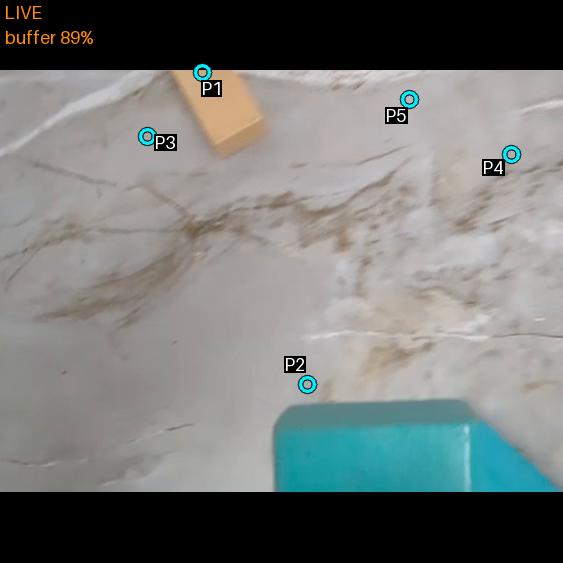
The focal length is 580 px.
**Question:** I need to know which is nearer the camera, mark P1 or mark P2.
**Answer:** Mark P2.

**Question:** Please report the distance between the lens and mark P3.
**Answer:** 32.5 centimetres.

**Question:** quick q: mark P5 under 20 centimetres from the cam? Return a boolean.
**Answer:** False

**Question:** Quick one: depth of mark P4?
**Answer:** 28.5 centimetres.

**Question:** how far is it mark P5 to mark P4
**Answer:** 6.1 centimetres.

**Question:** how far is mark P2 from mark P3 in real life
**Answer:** 15.2 centimetres.

